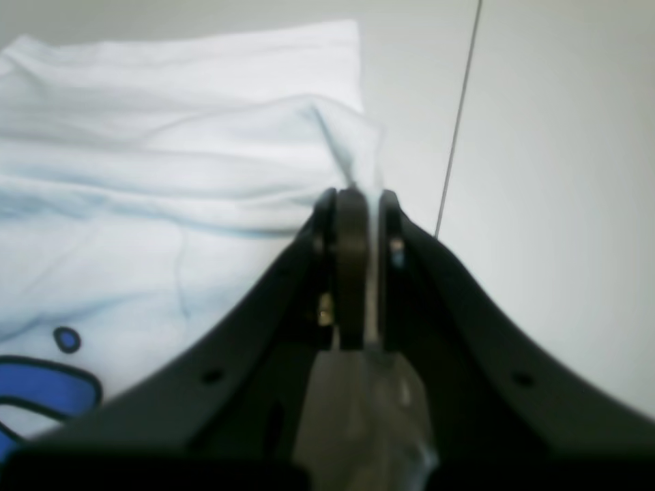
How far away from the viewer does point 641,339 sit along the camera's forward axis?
0.148m

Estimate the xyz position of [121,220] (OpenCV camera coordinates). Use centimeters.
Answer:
(-7.9, -1.0, 15.4)

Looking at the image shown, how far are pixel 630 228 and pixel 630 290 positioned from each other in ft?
0.093

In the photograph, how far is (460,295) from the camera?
74 mm

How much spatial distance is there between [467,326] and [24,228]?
17.0 centimetres

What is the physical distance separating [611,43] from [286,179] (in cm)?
17.8

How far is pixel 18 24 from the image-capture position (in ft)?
0.671

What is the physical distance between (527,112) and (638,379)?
5.09 inches

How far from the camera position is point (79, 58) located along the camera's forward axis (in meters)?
0.175

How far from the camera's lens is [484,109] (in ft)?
0.569

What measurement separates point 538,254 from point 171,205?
155 millimetres

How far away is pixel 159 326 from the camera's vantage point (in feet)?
0.498

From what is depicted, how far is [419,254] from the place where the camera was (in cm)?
8.8

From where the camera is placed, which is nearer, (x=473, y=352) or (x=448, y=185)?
(x=473, y=352)

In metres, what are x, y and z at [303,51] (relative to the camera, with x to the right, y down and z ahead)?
(-0.010, -0.087, 0.170)

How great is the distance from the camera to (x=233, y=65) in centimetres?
16.8

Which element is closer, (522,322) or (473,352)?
(473,352)

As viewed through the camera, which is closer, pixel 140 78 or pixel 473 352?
pixel 473 352

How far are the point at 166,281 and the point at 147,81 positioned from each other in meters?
0.088

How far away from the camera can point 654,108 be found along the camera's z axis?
0.165 metres

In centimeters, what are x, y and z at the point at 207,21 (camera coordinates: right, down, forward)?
(-6.0, -11.3, 19.6)
